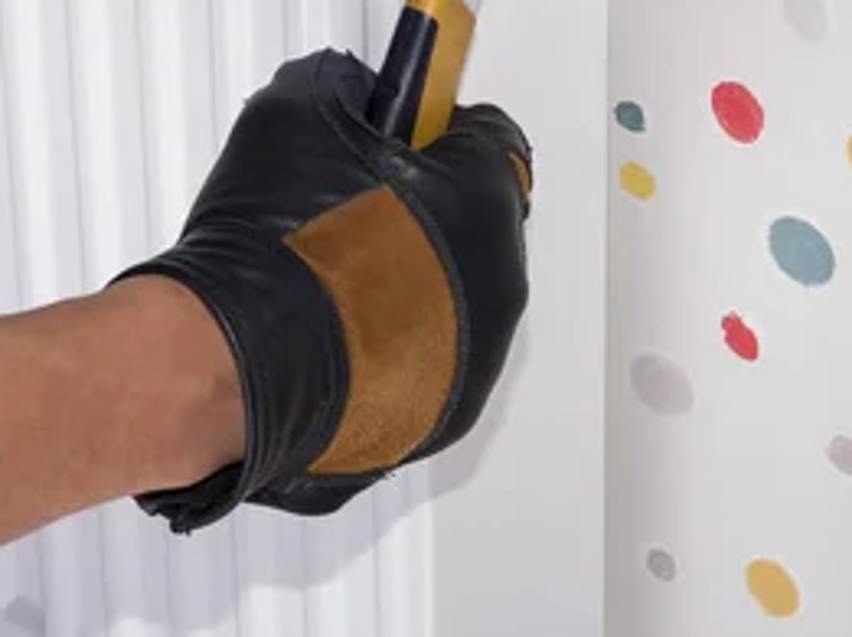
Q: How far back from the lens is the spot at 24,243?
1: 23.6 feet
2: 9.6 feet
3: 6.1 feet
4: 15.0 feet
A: 3
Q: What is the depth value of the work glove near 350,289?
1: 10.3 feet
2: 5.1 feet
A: 2
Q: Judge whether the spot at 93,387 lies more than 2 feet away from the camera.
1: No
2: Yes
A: 2
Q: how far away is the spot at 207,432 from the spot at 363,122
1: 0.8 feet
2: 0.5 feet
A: 2
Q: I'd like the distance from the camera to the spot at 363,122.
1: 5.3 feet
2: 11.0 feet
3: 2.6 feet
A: 1
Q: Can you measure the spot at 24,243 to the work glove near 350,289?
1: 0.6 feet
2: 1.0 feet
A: 2
